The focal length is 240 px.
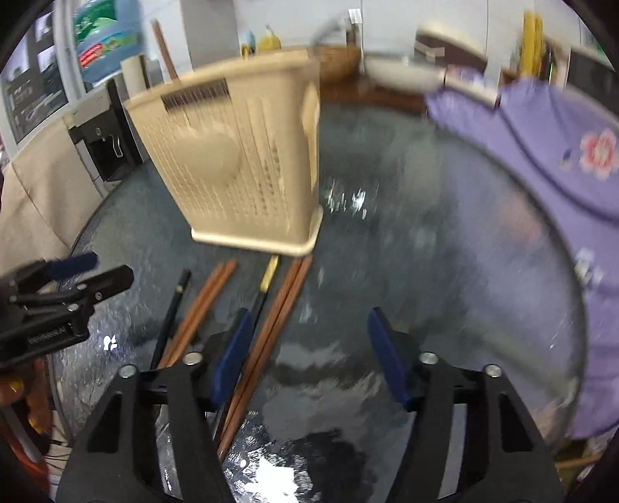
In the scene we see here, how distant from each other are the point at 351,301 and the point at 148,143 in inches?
8.09

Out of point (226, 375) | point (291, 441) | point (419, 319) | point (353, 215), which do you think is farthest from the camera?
point (353, 215)

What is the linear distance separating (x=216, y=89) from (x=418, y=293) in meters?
0.20

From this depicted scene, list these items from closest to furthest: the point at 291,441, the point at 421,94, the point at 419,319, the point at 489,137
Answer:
the point at 291,441
the point at 419,319
the point at 489,137
the point at 421,94

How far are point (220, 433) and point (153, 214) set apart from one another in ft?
0.91

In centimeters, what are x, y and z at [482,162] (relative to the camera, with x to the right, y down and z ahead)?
(29.8, -15.0, 30.9)

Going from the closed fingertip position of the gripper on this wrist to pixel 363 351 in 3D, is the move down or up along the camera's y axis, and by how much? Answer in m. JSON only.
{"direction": "down", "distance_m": 0.033}

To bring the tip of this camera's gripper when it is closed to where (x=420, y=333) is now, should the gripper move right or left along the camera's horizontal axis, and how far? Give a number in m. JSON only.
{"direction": "right", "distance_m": 0.081}

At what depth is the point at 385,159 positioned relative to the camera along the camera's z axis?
30.7cm

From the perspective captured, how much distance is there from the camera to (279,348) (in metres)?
0.16

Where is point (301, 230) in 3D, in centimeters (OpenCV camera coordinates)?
(-0.6, -1.6, 19.7)

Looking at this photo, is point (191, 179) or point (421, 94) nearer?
point (191, 179)

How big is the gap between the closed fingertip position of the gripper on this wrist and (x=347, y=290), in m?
0.06

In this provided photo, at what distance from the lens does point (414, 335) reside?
154mm

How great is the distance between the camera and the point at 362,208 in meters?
0.24

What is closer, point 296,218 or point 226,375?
point 226,375

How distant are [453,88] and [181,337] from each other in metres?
0.82

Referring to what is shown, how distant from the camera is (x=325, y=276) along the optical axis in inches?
7.57

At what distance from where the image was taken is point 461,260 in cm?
19.1

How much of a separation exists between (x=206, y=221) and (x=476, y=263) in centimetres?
26.3

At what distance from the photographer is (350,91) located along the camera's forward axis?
1.907 feet

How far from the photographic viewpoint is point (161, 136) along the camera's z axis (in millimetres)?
140

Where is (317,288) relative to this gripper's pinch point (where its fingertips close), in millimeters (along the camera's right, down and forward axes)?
(5, -6, 56)

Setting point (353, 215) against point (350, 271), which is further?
point (353, 215)

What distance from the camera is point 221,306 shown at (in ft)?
0.59

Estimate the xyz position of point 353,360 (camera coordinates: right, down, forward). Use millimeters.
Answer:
(30, 75, 147)

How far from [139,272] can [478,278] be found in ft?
1.10
